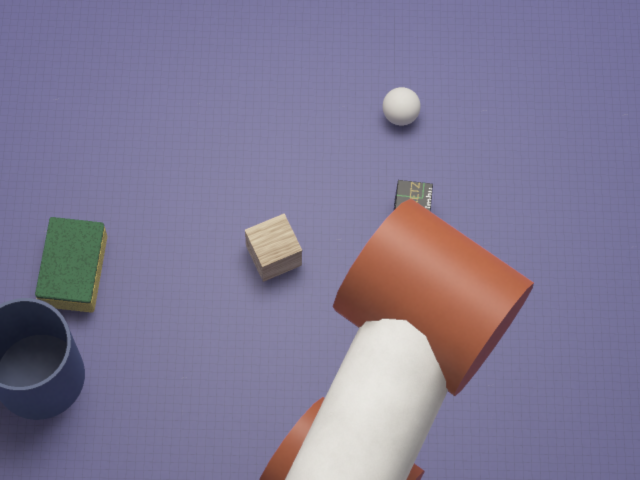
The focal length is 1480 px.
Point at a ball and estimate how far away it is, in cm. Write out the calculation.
Position in the image: (401, 106)
Edge pixels: (383, 106), (420, 106)
Size in pixels = 420 - 383 = 37 px
Physical size ≈ 3.8 cm
Distance from the camera = focal length × physical size / size in pixels = 1480 × 3.8 / 37 = 152.0 cm
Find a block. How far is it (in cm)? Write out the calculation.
Position in the image: (273, 247)
Edge pixels: (251, 257), (295, 238)
Size in pixels = √((295 - 251)² + (257 - 238)²) = 48 px
Physical size ≈ 4.9 cm
Distance from the camera = focal length × physical size / size in pixels = 1480 × 4.9 / 48 = 151.1 cm
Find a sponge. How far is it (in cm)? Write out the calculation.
Position in the image: (71, 264)
Edge pixels: (63, 308), (79, 220)
Size in pixels = √((79 - 63)² + (308 - 220)²) = 89 px
Physical size ≈ 9.0 cm
Distance from the camera = focal length × physical size / size in pixels = 1480 × 9.0 / 89 = 149.7 cm
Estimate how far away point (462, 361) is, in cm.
101.2
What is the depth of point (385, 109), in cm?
154.3
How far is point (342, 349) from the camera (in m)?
1.473
